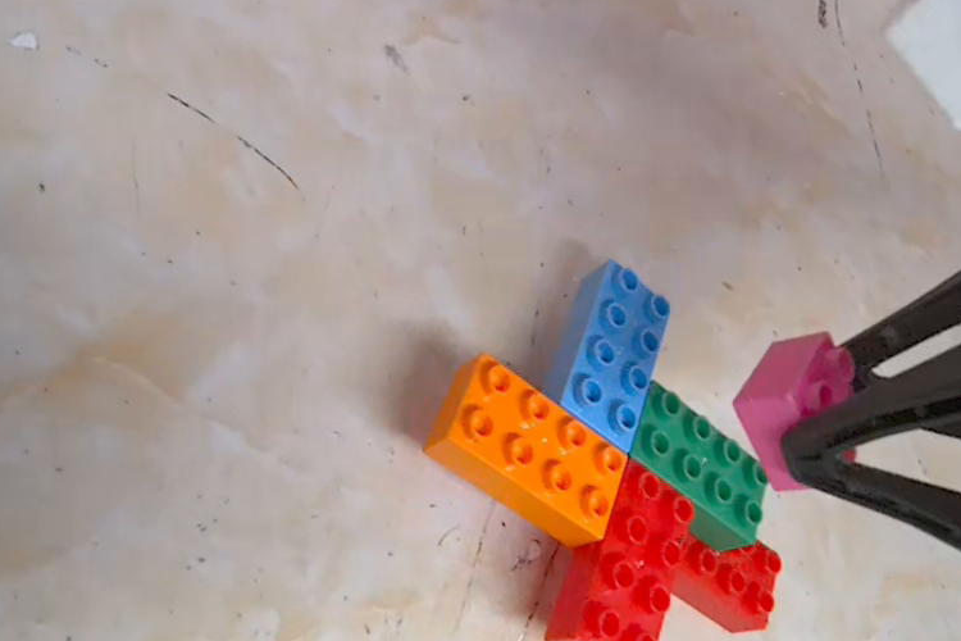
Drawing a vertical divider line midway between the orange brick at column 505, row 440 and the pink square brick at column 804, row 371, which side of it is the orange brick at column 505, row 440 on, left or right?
Left.
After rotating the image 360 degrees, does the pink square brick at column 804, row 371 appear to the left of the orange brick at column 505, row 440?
No.
